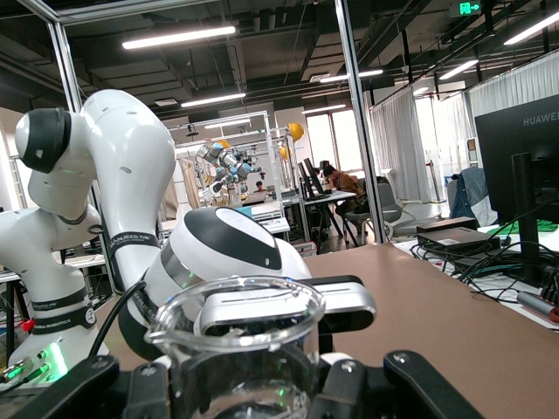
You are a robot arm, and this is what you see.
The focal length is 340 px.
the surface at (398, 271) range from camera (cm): 107.5
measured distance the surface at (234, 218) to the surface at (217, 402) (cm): 24.6
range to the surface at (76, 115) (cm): 50.7
